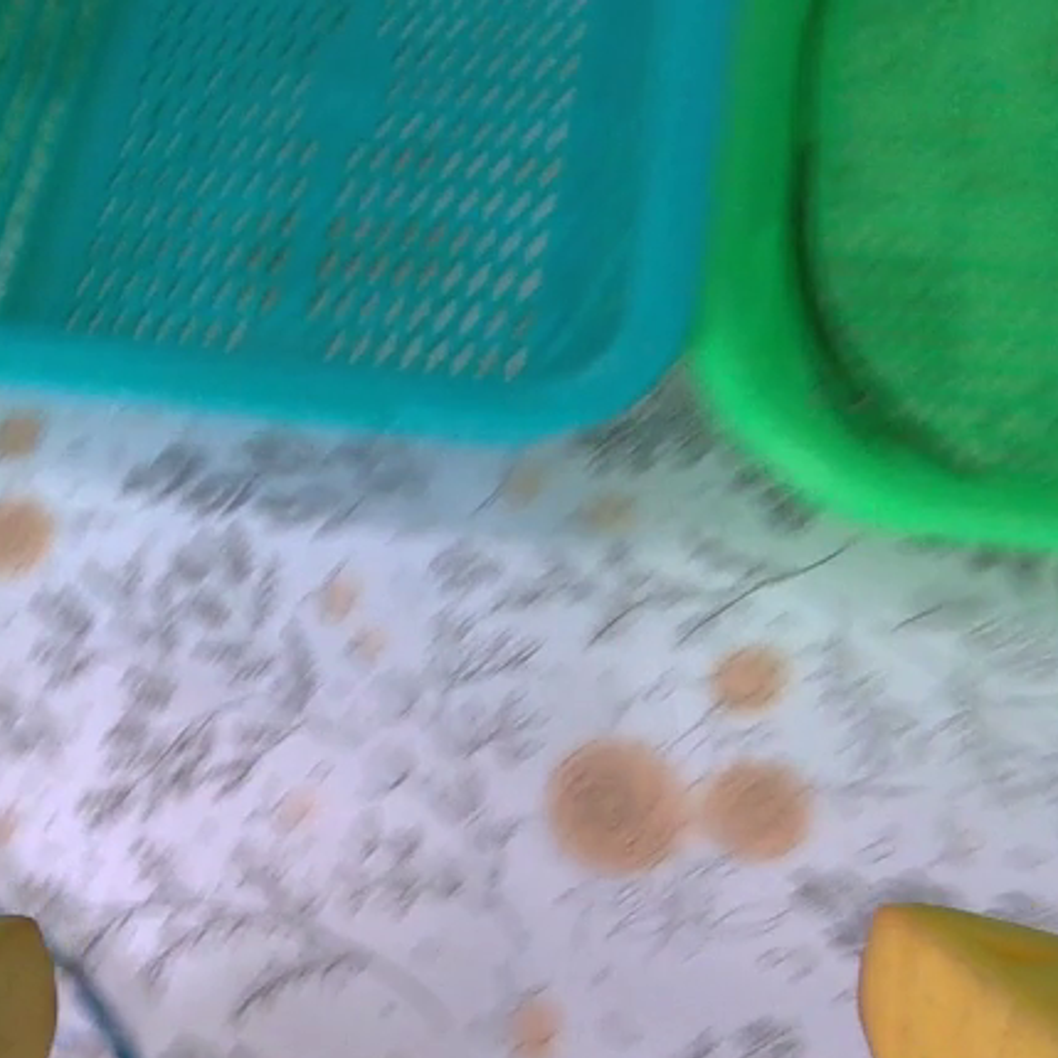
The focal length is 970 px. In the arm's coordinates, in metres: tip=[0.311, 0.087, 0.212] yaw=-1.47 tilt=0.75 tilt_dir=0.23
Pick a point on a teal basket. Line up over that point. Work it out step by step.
Teal basket: at (218, 196)
Spot straight below the gripper: (534, 916)
Gap right in the picture: about -0.103 m
Gap up in the picture: about 0.255 m
Picture right, in the arm's axes = (cos(yaw), sin(yaw)) = (cos(-1.47), sin(-1.47)) = (0.101, -0.995)
Picture up, in the arm's axes = (-sin(yaw), cos(yaw)) = (0.995, 0.101)
Move = gap right * picture right + gap up * picture up = -0.103 * (0.101, -0.995) + 0.255 * (0.995, 0.101) = (0.243, 0.128) m
Goal = tip + move = (0.311, 0.087) + (0.243, 0.128) = (0.554, 0.215) m
Length of the move = sqrt(0.243^2 + 0.128^2) = 0.275 m
Already lined up (within 0.02 m)? 0.275 >= 0.02, so no
